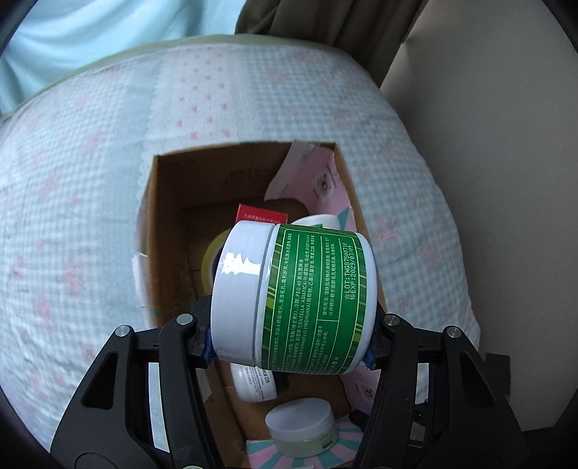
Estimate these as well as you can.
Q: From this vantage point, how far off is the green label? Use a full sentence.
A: Relative to the camera, the green label sits at a depth of 7.1 centimetres.
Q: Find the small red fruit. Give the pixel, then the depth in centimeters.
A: I can't answer that: there isn't a small red fruit in the photo.
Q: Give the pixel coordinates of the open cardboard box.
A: column 170, row 202
